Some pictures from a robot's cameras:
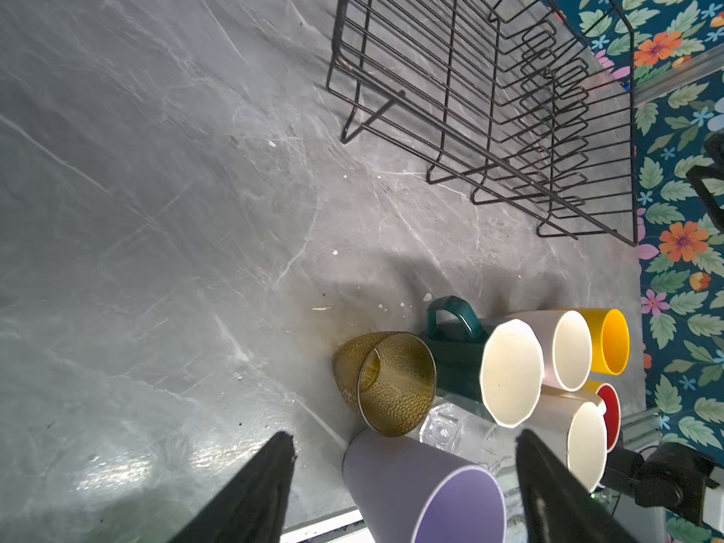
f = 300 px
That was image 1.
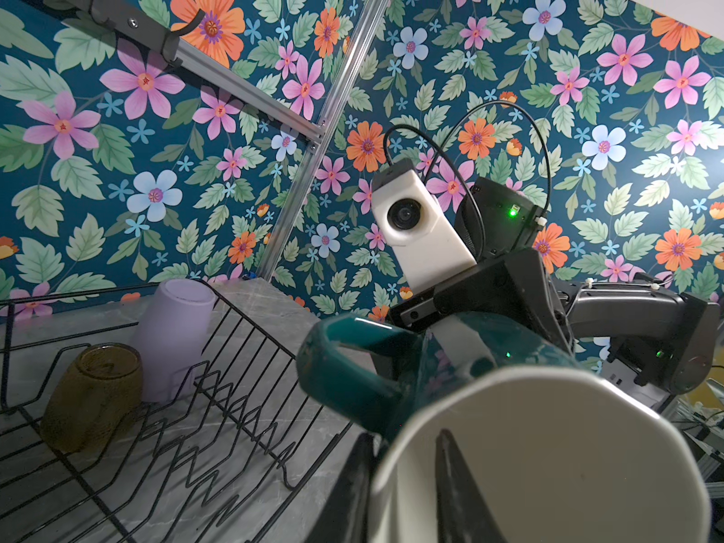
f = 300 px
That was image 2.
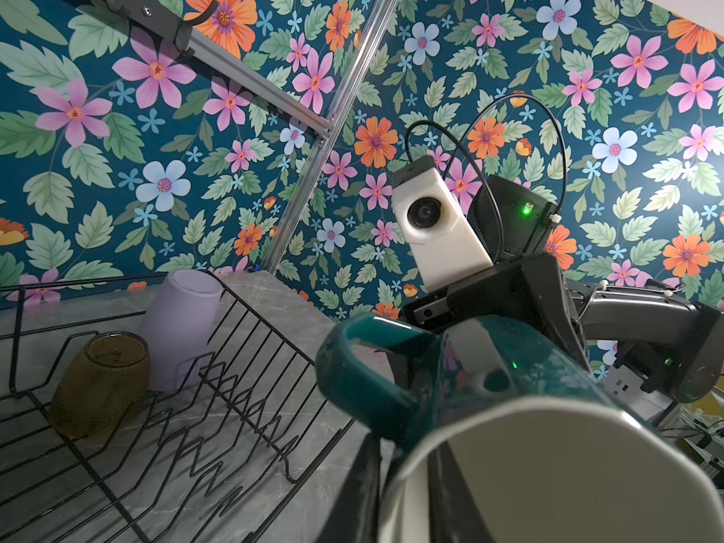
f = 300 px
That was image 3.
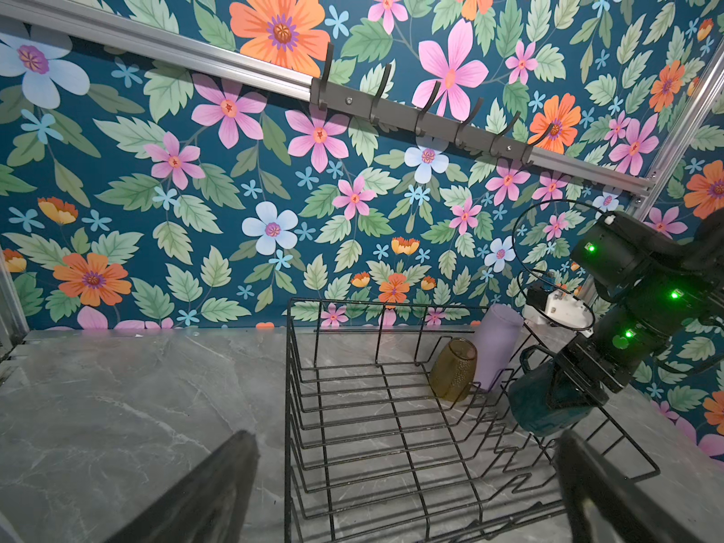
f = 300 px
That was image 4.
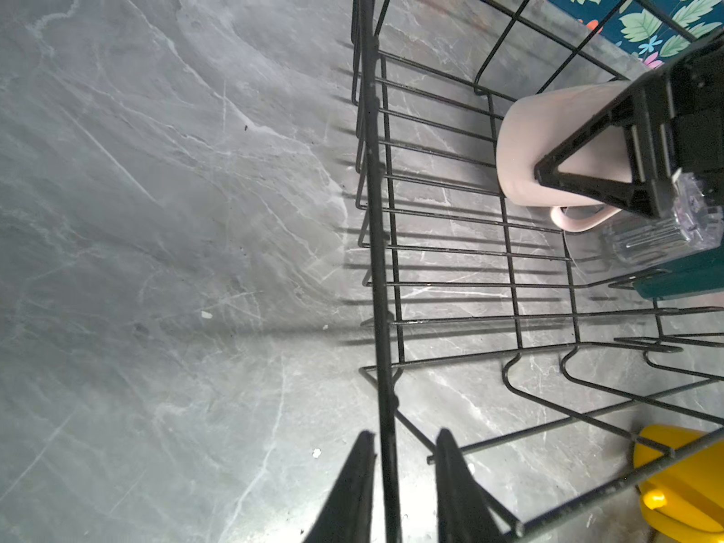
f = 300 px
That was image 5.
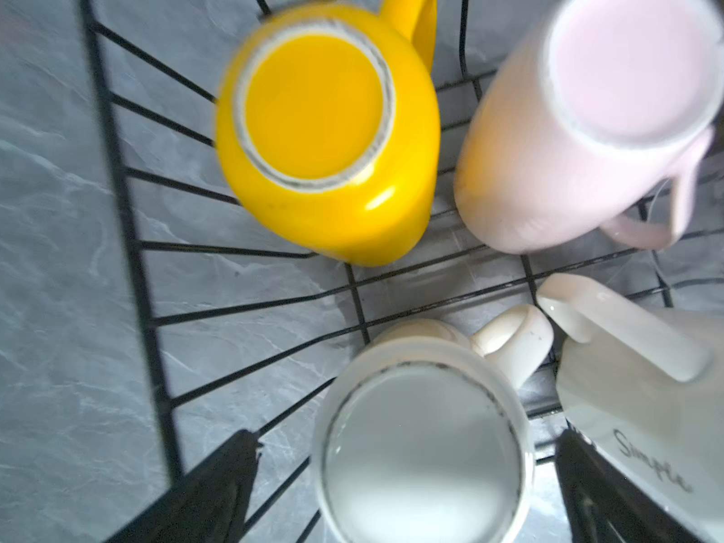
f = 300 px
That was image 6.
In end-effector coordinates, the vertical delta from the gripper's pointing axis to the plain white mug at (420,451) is 0.3 in down.
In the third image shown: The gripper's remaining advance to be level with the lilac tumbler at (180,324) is 9.6 in.
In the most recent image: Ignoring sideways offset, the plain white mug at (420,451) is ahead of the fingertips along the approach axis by 0.2 in.
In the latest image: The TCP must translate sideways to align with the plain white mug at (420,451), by 0.2 in to the right.
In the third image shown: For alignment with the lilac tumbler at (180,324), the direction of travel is left.
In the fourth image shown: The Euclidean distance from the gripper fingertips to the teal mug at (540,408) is 15.3 in.
